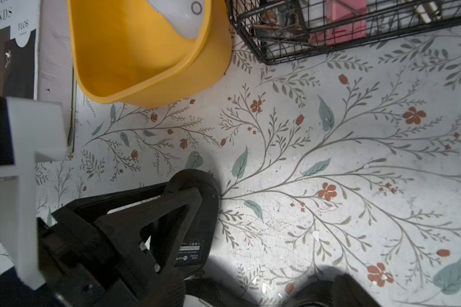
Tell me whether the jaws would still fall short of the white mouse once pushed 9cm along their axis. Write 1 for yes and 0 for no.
1
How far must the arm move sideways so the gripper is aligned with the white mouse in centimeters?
left 8
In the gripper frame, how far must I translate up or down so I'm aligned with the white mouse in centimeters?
up 13
